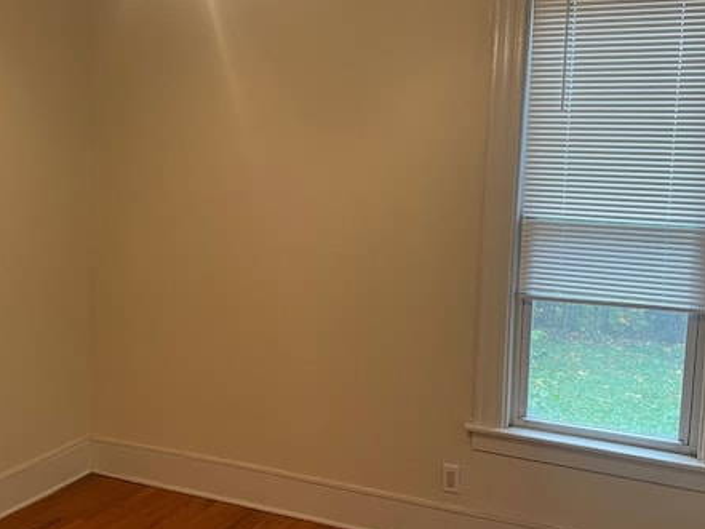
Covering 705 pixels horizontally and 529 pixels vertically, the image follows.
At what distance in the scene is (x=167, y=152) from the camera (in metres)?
3.32

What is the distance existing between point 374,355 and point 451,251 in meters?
0.54

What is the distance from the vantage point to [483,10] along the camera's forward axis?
271 centimetres

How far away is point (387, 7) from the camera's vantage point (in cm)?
285

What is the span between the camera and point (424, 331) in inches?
115

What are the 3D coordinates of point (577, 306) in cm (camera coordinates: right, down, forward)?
(85, 16, 276)

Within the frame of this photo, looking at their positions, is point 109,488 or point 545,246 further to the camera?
point 109,488

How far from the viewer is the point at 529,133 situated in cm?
272

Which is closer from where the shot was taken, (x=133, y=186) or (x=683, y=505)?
(x=683, y=505)

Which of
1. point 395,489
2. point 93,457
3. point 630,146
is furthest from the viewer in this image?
point 93,457

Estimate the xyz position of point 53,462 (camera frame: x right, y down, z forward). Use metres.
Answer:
(-1.39, 0.92, 3.43)

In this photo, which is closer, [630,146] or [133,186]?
[630,146]

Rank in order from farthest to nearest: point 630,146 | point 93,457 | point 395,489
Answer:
point 93,457 > point 395,489 > point 630,146

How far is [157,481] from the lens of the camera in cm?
352

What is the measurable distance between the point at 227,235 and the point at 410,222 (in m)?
0.85

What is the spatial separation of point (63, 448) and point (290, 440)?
1.13 meters

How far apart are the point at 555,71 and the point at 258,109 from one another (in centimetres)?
123

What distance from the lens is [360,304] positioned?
9.93 ft

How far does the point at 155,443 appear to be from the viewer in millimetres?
3520

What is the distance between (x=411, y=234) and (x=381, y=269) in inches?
7.6

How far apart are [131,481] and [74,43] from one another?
81.7 inches

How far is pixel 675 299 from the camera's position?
8.48ft

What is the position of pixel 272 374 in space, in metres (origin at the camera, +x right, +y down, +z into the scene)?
(-0.35, 0.48, 3.24)
